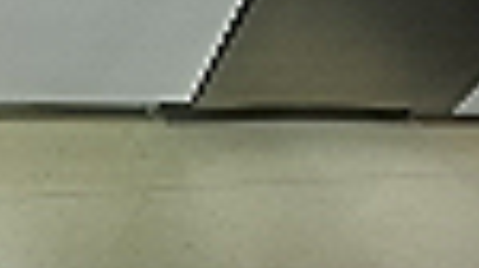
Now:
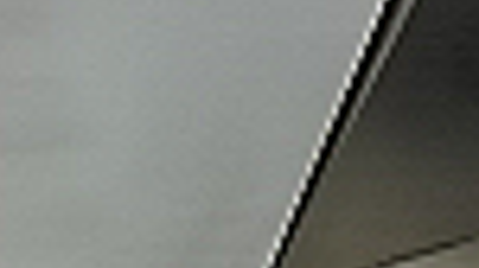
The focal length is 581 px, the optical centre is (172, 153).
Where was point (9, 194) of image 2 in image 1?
out of view
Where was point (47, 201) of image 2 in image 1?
out of view
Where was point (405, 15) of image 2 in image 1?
out of view
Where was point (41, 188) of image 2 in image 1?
out of view
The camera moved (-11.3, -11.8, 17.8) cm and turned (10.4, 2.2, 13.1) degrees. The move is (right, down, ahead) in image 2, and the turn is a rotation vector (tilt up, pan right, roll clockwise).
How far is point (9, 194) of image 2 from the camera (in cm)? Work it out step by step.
Same point in image 1: out of view, so can't triangulate
Estimated depth: about 45.0 cm
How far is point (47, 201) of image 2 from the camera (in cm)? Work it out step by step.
Same point in image 1: out of view, so can't triangulate
Estimated depth: about 47.5 cm
